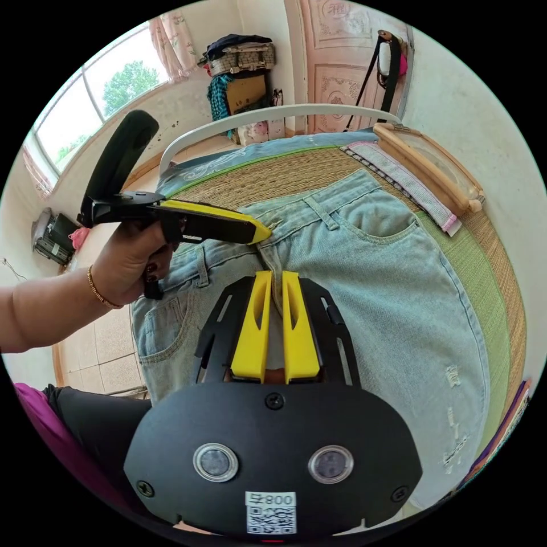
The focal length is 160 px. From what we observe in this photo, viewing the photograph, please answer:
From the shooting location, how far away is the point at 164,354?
0.164 metres

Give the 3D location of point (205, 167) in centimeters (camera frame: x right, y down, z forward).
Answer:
(-18.0, -27.9, 32.6)

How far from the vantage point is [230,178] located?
297 millimetres

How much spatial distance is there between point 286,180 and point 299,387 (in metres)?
0.330

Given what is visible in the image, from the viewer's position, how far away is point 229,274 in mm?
199

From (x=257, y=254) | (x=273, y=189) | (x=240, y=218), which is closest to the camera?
(x=240, y=218)

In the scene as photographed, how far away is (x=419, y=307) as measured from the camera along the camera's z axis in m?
0.162

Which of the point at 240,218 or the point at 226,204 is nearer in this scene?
the point at 240,218

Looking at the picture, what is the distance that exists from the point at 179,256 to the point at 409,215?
0.391 metres

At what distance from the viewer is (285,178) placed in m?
0.286

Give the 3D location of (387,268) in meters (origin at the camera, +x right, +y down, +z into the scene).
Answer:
(0.148, -0.013, 0.183)

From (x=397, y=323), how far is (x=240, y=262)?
0.704 ft

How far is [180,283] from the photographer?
204 mm

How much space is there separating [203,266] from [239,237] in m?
0.078

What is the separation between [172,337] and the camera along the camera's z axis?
17.5 centimetres

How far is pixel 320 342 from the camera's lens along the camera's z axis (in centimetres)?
7.1

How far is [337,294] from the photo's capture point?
0.179 m

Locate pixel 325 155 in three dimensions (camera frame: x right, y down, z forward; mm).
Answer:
(120, -298, 313)

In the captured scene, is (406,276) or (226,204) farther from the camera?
(226,204)

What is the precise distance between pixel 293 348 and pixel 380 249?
200 millimetres

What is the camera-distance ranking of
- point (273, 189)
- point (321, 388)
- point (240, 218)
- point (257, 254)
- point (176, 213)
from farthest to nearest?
1. point (273, 189)
2. point (257, 254)
3. point (240, 218)
4. point (176, 213)
5. point (321, 388)

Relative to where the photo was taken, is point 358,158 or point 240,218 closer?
point 240,218

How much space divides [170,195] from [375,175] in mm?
476
